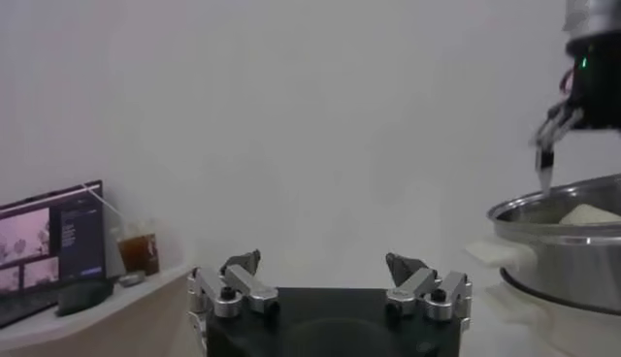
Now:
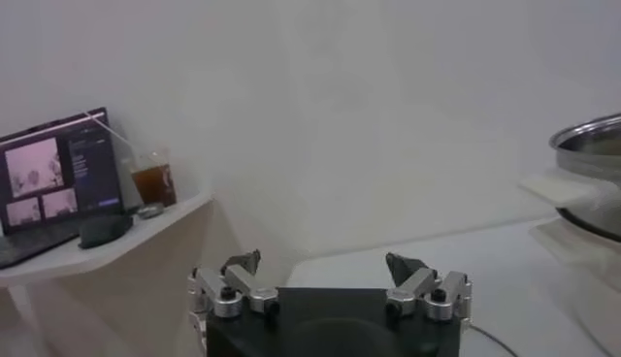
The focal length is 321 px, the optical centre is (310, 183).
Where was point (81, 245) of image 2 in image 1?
[57, 313]
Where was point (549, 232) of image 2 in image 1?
[495, 294]
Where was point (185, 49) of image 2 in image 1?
[181, 131]
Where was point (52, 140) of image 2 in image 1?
[46, 210]
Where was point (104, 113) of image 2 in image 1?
[100, 185]
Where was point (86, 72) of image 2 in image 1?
[89, 148]
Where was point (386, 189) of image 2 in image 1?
[362, 259]
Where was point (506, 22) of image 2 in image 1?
[457, 113]
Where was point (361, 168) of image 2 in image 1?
[338, 238]
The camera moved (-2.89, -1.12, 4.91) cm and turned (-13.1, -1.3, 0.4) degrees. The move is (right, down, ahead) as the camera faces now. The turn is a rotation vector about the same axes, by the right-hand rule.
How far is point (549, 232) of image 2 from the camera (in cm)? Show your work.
Same point in image 1: (495, 294)
Lens distortion: small
Without the rotation = (495, 294) rotated by (13.1, 1.3, -0.4) degrees = (496, 216)
Disparity in x = 496 - 549 = -53 px
Pixels from centre = 496 - 310 = 186 px
Depth = (focal length * move right - pixels from centre * move ahead) / disparity = (321 * (-2.89) - 186 * 4.91) / (-53) = (-927.69 - 913.26) / (-53) = -1840.95 / (-53) = 34.7 cm
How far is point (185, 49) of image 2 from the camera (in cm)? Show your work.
Same point in image 1: (181, 131)
Lens distortion: small
Without the rotation = (181, 131) rotated by (13.1, 1.3, -0.4) degrees = (181, 53)
Disparity in x = 181 - 185 = -4 px, too small to triangulate
Depth by eye: about 71.6 cm
